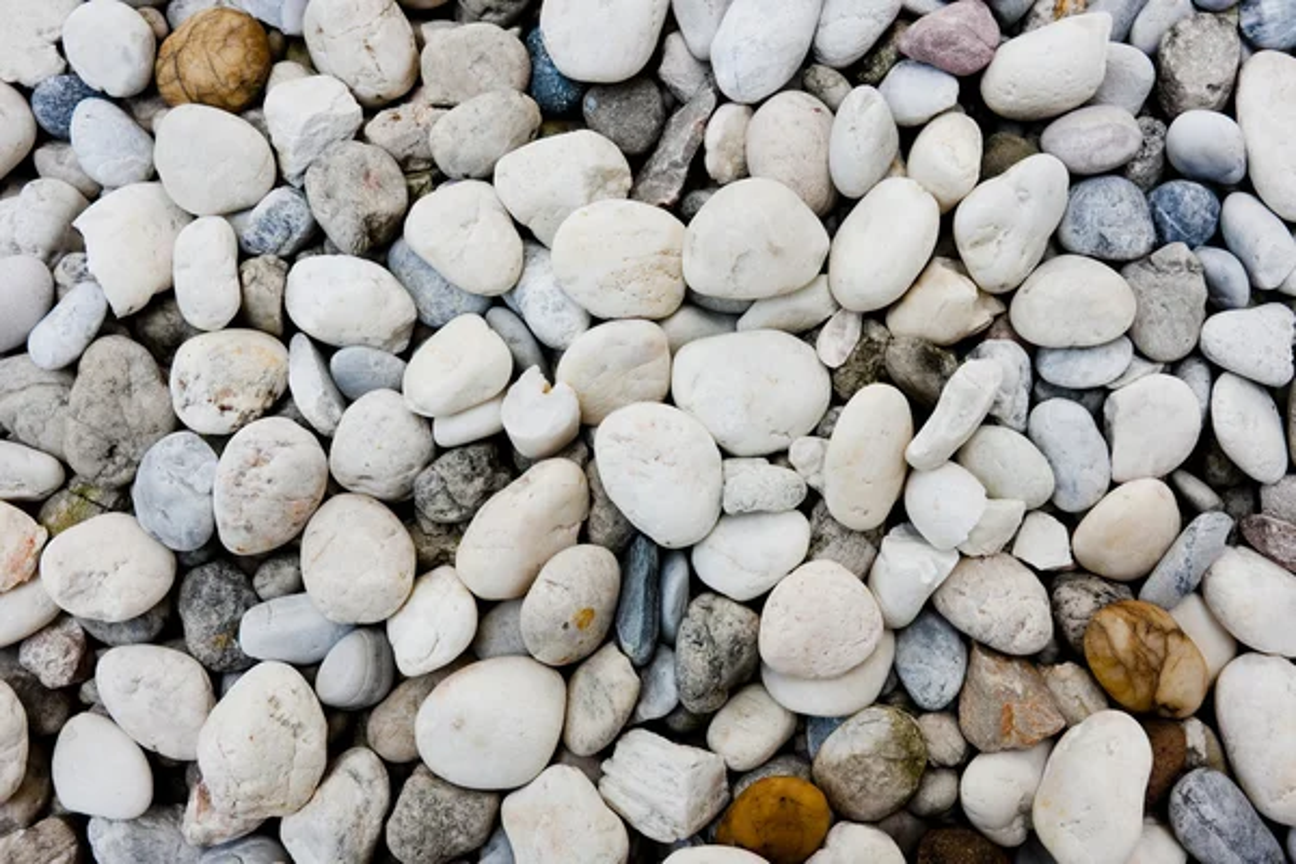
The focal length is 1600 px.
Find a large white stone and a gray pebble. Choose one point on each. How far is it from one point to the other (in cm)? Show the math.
Large white stone: pixel (752, 389), depth ≈ 40.5 cm
Gray pebble: pixel (640, 601), depth ≈ 40.5 cm
Difference across the image ≈ 6.1 cm
Depth difference = 40.5 - 40.5 = 0.0 cm
Distance = √(difference across the image² + depth difference²) = √(6.1² + 0.0²) = 6.1 cm
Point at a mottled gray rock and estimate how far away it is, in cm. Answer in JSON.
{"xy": [115, 411], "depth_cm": 41.9}
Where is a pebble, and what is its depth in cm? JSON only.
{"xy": [264, 746], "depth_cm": 39.7}
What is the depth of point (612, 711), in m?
0.403
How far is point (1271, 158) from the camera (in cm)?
41.4
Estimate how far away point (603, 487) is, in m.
0.411
